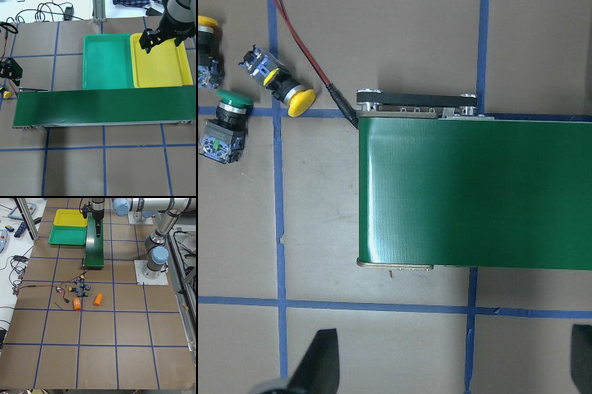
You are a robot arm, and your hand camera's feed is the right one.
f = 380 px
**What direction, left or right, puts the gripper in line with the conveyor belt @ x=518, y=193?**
Right

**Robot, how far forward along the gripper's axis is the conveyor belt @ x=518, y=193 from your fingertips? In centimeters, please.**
Around 22 centimeters

